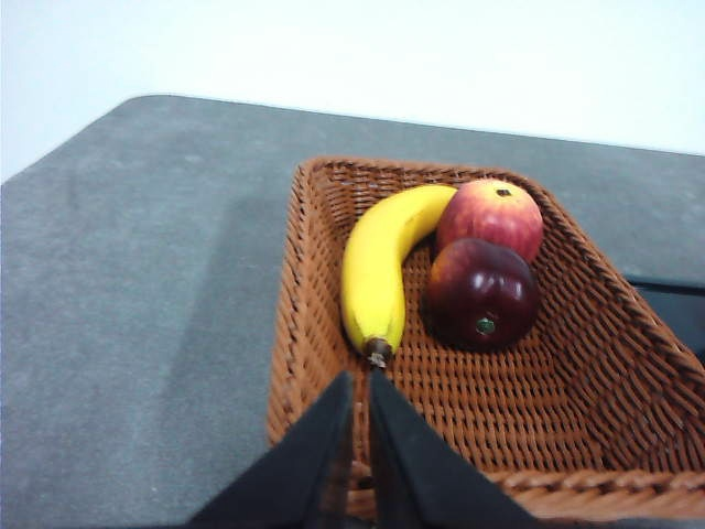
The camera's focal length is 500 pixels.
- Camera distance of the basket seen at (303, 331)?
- roughly 8.7in
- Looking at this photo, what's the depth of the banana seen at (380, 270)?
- roughly 11.3in
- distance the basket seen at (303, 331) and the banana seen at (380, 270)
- roughly 3.2in
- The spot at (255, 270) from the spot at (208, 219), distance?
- roughly 3.3in
